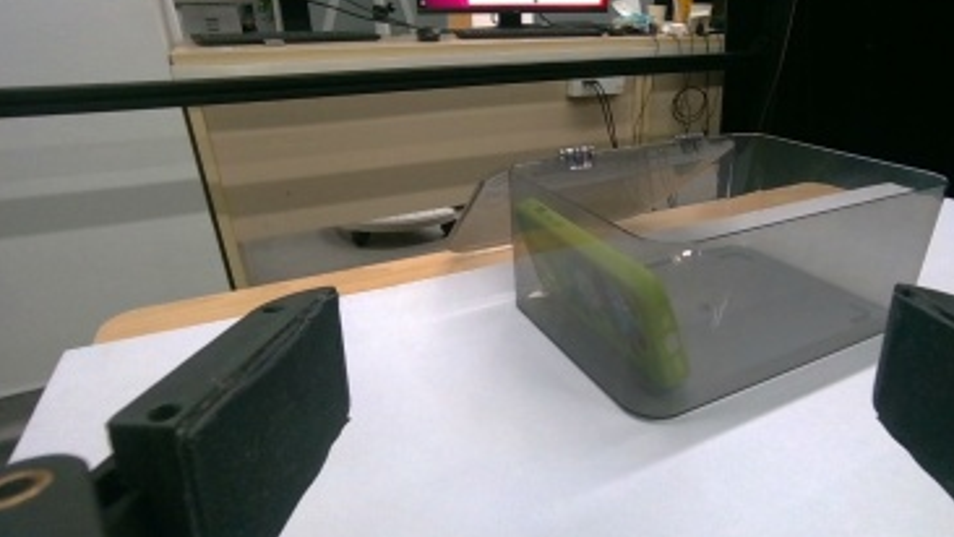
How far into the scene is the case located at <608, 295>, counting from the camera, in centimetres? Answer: 28.0 cm
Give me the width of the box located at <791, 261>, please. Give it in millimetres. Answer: 261 mm
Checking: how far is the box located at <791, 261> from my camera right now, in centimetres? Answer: 28.3 cm
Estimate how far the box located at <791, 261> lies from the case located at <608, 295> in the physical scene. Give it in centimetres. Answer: 9.4 cm
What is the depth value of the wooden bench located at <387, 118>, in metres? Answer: 1.371 m
